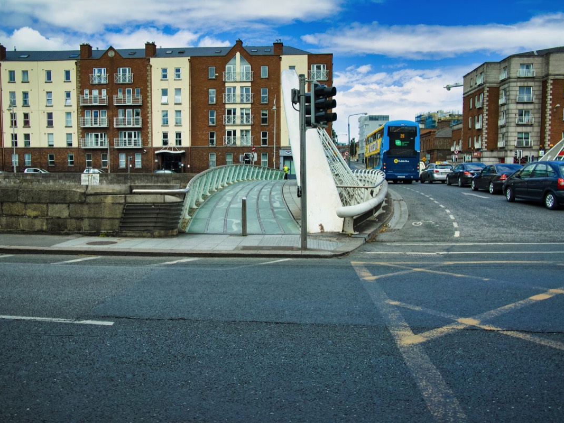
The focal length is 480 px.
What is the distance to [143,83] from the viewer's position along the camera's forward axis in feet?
208

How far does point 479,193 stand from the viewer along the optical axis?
22.6 m

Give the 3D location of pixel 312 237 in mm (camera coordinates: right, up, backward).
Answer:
(763, -665, -12124)

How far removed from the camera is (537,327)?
14.8ft

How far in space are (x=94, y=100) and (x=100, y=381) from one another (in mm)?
66129

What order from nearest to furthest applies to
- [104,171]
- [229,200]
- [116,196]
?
1. [116,196]
2. [229,200]
3. [104,171]

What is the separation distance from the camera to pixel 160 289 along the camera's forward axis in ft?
21.9

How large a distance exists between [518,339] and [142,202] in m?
9.59

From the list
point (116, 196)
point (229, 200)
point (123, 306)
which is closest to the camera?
point (123, 306)

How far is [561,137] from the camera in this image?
3.48 m

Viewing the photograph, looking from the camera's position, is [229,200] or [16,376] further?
[229,200]

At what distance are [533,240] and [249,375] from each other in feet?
31.3

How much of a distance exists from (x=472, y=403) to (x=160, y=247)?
8275 mm

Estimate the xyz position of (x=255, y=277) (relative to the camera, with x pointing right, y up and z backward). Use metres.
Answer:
(-0.43, -1.04, -7.54)

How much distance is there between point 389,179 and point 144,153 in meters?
39.4

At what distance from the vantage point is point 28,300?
6.00 m

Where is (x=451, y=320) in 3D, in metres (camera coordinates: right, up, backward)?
(1.77, -1.14, -5.03)

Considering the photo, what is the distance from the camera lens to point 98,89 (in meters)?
63.3

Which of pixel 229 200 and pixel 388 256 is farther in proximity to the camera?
pixel 229 200

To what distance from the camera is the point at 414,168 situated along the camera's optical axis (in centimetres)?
3461

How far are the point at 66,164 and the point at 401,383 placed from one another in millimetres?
68288

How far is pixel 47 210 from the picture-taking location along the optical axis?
39.7 feet
